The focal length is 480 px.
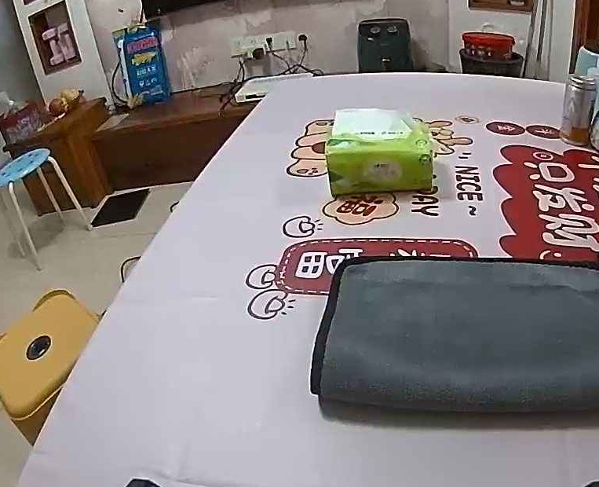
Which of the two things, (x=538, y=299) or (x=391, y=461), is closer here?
(x=391, y=461)

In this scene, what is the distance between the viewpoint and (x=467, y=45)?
5.783 ft

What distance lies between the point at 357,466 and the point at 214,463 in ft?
0.373

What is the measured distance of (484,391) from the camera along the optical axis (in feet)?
1.090

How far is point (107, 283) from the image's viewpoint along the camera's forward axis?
187.4 centimetres

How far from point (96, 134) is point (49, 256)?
660mm

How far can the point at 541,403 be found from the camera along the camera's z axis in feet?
1.048

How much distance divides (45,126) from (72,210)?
50.0 centimetres

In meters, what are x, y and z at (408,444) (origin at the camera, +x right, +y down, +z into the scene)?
(0.081, 0.149, 0.332)

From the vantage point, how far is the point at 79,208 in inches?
88.32

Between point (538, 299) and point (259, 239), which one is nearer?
point (538, 299)

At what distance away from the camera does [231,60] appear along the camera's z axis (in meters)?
2.387

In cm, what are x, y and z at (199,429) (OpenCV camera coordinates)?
(-8.6, 15.0, 37.5)

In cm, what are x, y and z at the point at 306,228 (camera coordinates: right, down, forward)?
(0.8, -1.9, 58.4)

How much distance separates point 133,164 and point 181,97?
16.71 inches

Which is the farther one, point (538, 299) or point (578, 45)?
point (578, 45)

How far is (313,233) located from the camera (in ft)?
1.878

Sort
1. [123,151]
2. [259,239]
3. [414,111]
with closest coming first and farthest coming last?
[259,239] < [414,111] < [123,151]

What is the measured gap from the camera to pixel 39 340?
980 mm

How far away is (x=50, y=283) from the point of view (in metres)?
1.972

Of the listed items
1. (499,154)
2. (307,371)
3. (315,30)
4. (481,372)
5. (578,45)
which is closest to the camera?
(481,372)

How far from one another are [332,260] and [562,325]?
249 millimetres

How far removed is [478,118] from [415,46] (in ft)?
5.014
